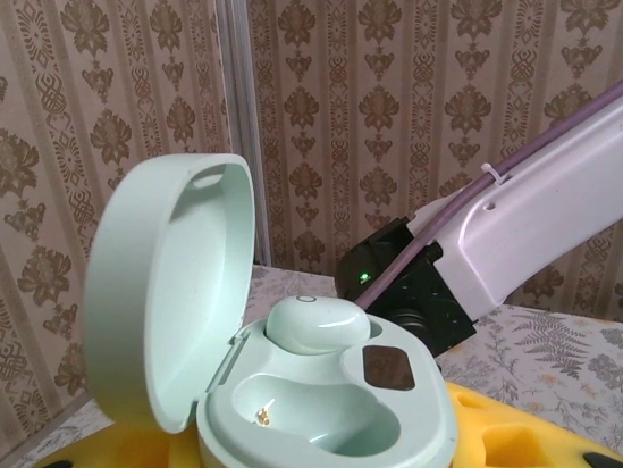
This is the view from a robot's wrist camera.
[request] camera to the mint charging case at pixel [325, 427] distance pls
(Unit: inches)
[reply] About 2.6 in from the camera.
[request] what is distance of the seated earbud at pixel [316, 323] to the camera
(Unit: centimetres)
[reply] I'd say 8.1 cm.
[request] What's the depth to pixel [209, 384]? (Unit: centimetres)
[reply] Somewhere near 7.2 cm.
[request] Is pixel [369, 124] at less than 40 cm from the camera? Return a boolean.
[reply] false
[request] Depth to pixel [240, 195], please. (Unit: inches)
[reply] Looks like 3.7 in.
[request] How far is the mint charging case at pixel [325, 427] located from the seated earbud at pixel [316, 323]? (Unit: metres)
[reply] 0.020 m
